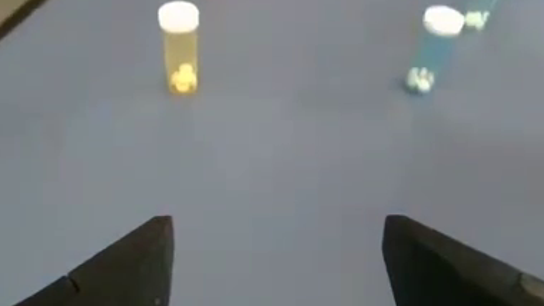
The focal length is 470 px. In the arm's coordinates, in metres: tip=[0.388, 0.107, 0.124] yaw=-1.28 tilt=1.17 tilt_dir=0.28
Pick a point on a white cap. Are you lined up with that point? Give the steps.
White cap: pixel (444, 20)
Spot straight below the gripper: below the picture
Gap right in the picture ≈ 0.128 m
Gap up in the picture ≈ 0.232 m
Picture right, in the arm's axes = (cos(yaw), sin(yaw)) = (cos(-1.28), sin(-1.28)) = (0.287, -0.958)
Picture up, in the arm's axes = (-sin(yaw), cos(yaw)) = (0.958, 0.287)
Move = gap right * picture right + gap up * picture up = 0.128 * (0.287, -0.958) + 0.232 * (0.958, 0.287) = (0.259, -0.056) m
Target = tip + move = (0.388, 0.107) + (0.259, -0.056) = (0.647, 0.051) m
Length of the move = sqrt(0.259^2 + (-0.056)^2) = 0.265 m
Lined up (within 0.02 m)? 0.265 >= 0.02, so no
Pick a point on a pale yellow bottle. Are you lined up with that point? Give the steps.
Pale yellow bottle: pixel (178, 15)
Spot straight below the gripper: below the picture
Gap right in the picture ≈ -0.054 m
Gap up in the picture ≈ 0.224 m
Picture right, in the arm's axes = (cos(yaw), sin(yaw)) = (cos(-1.28), sin(-1.28)) = (0.287, -0.958)
Picture up, in the arm's axes = (-sin(yaw), cos(yaw)) = (0.958, 0.287)
Move = gap right * picture right + gap up * picture up = -0.054 * (0.287, -0.958) + 0.224 * (0.958, 0.287) = (0.199, 0.116) m
Target = tip + move = (0.388, 0.107) + (0.199, 0.116) = (0.587, 0.223) m
Length of the move = sqrt(0.199^2 + 0.116^2) = 0.230 m
Lined up (within 0.02 m)? 0.230 >= 0.02, so no
